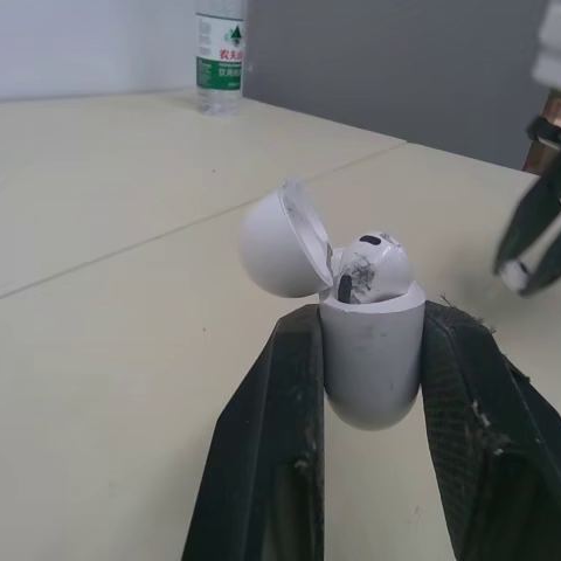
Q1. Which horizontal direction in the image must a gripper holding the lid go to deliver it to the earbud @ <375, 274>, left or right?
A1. Right.

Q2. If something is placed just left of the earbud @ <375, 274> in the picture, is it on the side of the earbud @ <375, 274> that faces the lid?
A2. Yes.

